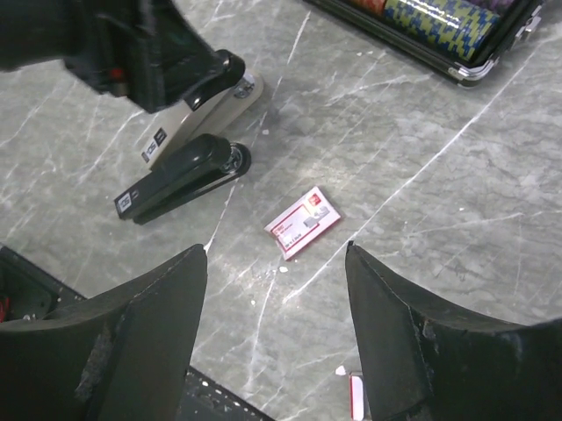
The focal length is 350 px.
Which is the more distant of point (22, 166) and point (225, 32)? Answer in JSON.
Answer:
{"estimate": "point (22, 166)"}
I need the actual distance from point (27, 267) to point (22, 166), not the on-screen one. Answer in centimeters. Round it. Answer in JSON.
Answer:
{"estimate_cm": 13}
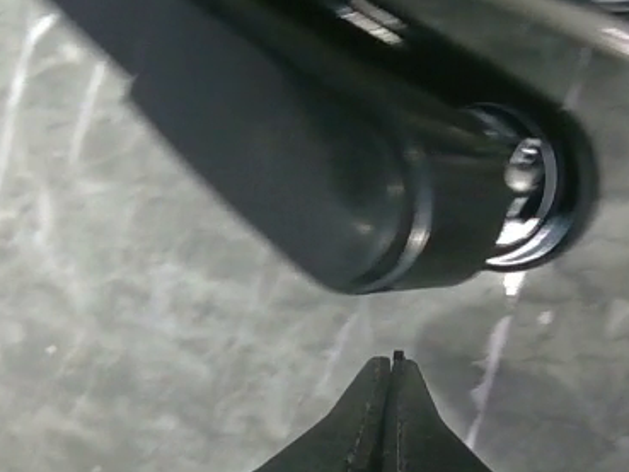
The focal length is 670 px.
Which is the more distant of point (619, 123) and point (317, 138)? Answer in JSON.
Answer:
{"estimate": "point (619, 123)"}
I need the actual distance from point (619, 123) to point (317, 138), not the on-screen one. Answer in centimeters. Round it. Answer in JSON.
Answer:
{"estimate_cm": 7}
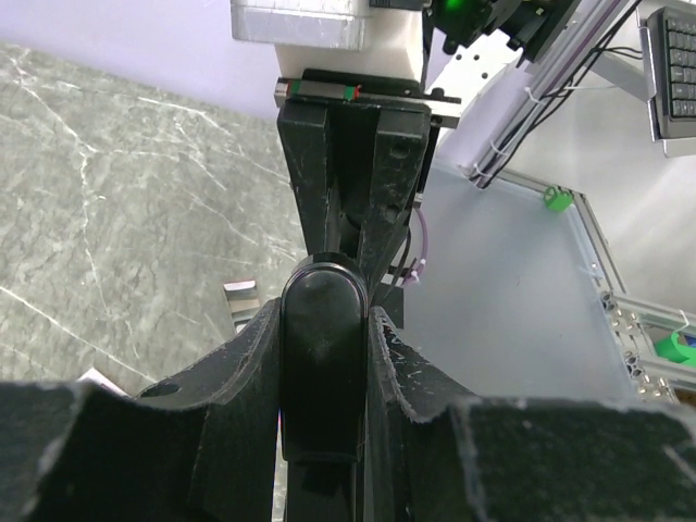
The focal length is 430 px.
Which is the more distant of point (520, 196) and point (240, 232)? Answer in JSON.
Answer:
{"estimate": "point (520, 196)"}
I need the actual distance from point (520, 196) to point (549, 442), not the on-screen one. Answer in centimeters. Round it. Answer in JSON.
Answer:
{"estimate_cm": 89}
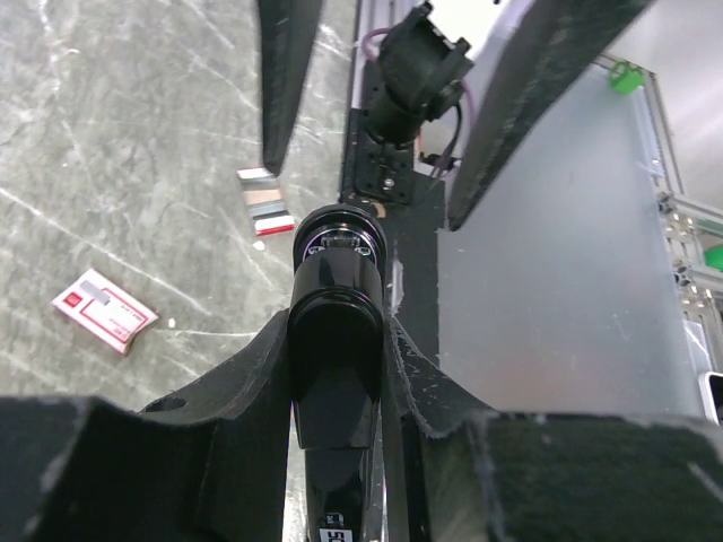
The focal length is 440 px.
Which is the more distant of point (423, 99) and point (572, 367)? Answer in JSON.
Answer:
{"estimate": "point (572, 367)"}
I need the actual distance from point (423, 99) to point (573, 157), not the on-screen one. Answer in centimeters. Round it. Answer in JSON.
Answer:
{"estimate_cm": 34}
